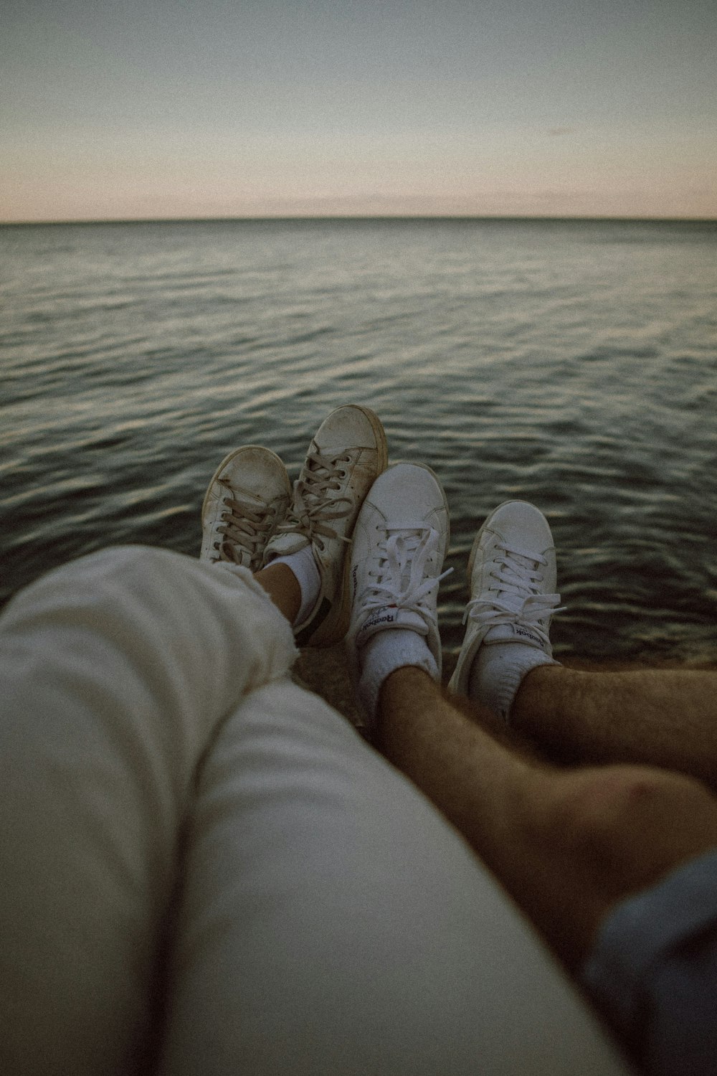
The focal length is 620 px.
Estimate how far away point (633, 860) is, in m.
0.264
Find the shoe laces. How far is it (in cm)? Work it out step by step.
Pixel: (318, 497)
Endpoints: (309, 540), (330, 455)
Span in the image = √((330 − 309)² + (540 − 455)²) = 88 px
Real span ≈ 10.2 cm
Distance from the camera = focal length × real span / span in the image = 620 × 10.2 / 88 = 71.9 cm
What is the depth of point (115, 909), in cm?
25.6
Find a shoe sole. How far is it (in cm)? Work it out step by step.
Pixel: (344, 606)
Endpoints: (325, 645), (381, 421)
Span in the image = √((381 − 325)² + (645 − 421)²) = 231 px
Real span ≈ 24.6 cm
Distance from the camera = focal length × real span / span in the image = 620 × 24.6 / 231 = 66.0 cm
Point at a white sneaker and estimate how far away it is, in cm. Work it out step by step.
Pixel: (331, 513)
Endpoints: (307, 645), (350, 404)
Span in the image = √((350 − 307)² + (645 − 404)²) = 245 px
Real span ≈ 28.4 cm
Distance from the camera = focal length × real span / span in the image = 620 × 28.4 / 245 = 71.9 cm
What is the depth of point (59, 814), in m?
0.256
